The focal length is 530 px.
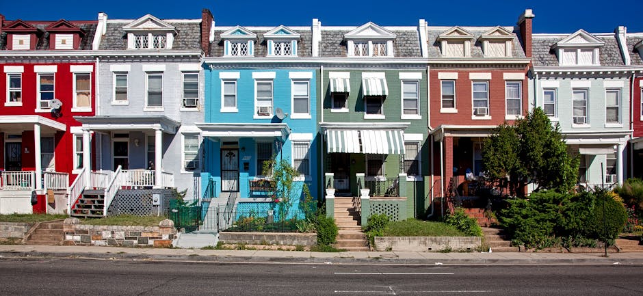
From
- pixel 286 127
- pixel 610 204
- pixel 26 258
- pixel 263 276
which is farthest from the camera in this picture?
pixel 286 127

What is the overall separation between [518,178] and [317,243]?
927 cm

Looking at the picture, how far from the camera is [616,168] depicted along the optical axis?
81.8ft

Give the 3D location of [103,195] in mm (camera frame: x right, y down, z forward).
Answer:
(-9240, 2031, 22297)

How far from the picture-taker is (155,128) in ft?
75.3

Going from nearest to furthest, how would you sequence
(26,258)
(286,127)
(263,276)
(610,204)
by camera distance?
(263,276) < (26,258) < (610,204) < (286,127)

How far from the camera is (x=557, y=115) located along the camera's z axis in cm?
2602

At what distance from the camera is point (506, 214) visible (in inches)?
806

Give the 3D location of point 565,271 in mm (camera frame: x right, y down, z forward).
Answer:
(7128, 3599, 15367)

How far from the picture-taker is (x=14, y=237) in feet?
62.8

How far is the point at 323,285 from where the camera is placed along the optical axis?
12.3 m

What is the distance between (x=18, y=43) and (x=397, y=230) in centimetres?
2032

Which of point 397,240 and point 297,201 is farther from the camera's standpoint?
point 297,201

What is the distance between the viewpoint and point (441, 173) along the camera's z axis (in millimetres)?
23625

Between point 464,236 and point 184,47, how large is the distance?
15775mm

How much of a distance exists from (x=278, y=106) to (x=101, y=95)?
8474 millimetres

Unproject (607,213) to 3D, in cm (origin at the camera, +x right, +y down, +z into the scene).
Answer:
(1055, 242, 1938)

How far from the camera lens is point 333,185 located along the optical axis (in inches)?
974

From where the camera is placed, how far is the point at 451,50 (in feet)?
86.1

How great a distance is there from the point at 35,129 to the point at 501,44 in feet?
72.4

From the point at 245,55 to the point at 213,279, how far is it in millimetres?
14967

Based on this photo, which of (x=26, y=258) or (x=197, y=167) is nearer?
(x=26, y=258)

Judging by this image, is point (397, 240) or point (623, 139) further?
point (623, 139)
